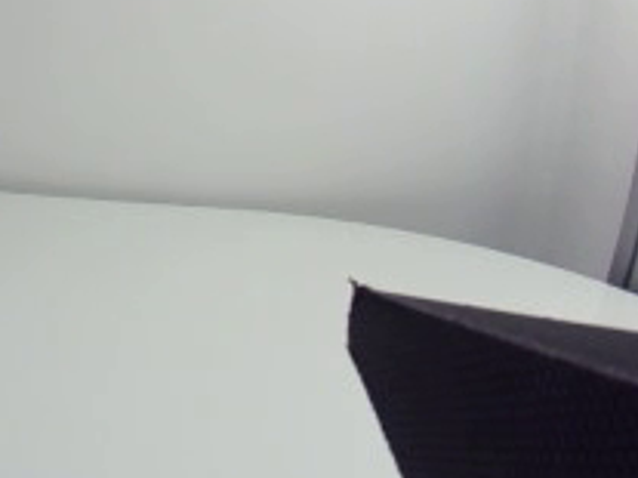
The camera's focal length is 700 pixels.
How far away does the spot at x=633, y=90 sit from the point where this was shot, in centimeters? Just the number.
90.3
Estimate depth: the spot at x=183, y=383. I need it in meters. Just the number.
0.436
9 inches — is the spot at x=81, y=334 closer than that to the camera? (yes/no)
no
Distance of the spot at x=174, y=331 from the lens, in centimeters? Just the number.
50.0
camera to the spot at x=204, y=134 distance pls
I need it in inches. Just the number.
30.6
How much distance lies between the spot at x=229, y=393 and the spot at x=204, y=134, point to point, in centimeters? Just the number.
41.2
